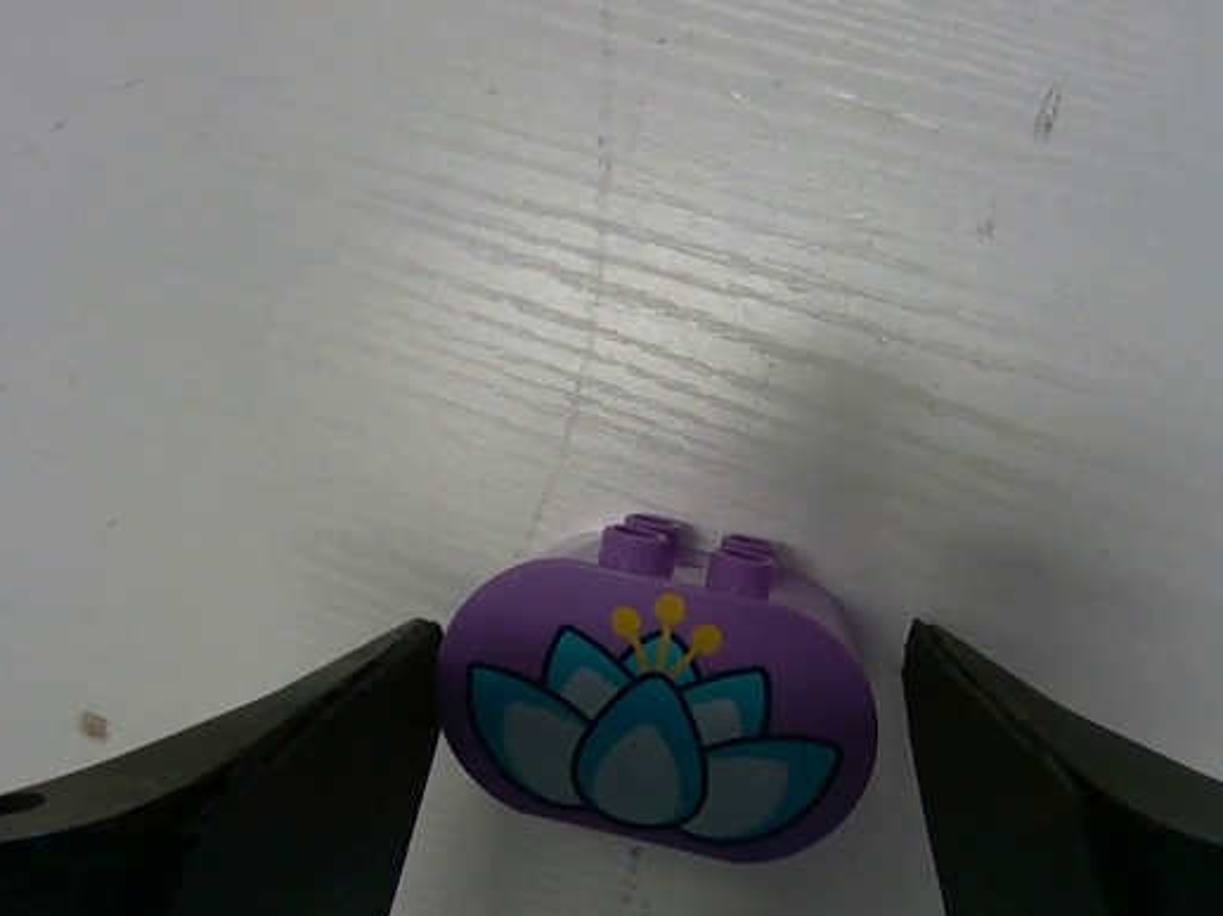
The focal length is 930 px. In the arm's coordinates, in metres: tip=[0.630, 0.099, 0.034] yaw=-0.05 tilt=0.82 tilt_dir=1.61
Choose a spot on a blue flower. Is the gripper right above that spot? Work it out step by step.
Blue flower: pixel (656, 744)
Where the gripper would land: (673, 647)
Gap right in the image ≈ 0.000 m
Gap up in the image ≈ -0.010 m
Image right, in the arm's axes = (cos(yaw), sin(yaw)) = (cos(-0.05), sin(-0.05)) = (0.999, -0.050)
Image up, in the arm's axes = (-sin(yaw), cos(yaw)) = (0.050, 0.999)
Move = gap right × image right + gap up × image up = 0.000 × (0.999, -0.050) + (-0.010) × (0.050, 0.999) = (-0.001, -0.010) m
Target = tip + move = (0.630, 0.099) + (-0.001, -0.010) = (0.629, 0.089) m
Length of the move = √((-0.001)² + (-0.010)²) = 0.010 m
Lined up (within 0.02 m)? 0.010 < 0.02, so yes
